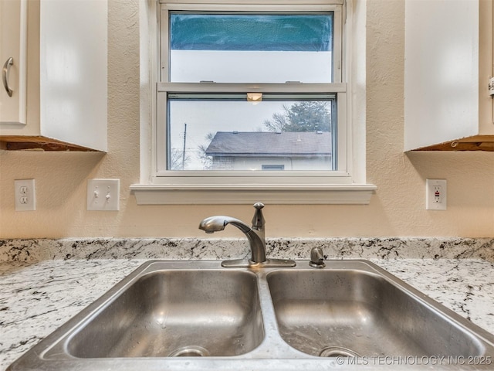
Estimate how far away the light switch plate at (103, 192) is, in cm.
94.7
